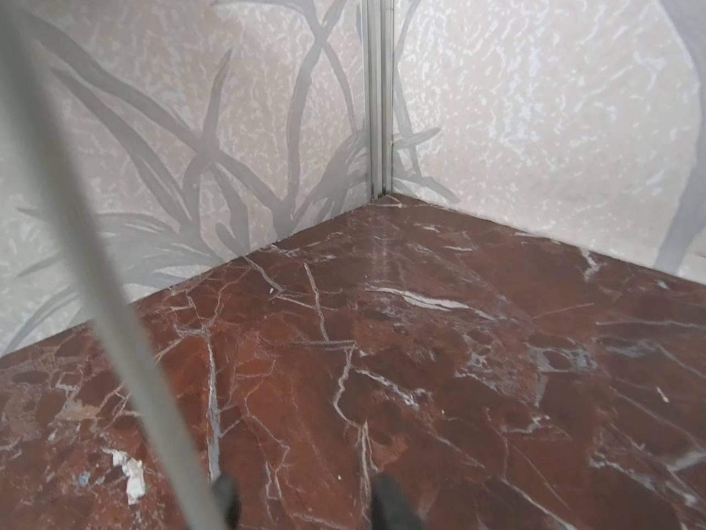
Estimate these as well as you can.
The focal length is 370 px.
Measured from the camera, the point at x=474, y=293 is 384 mm away.
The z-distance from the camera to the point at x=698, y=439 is 251 mm.
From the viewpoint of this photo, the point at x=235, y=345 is 330 mm away.
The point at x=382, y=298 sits 383 mm from the camera.
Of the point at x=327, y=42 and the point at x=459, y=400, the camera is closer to the point at x=459, y=400.
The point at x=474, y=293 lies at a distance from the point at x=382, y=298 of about 88 mm.
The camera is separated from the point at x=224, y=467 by 231 mm.
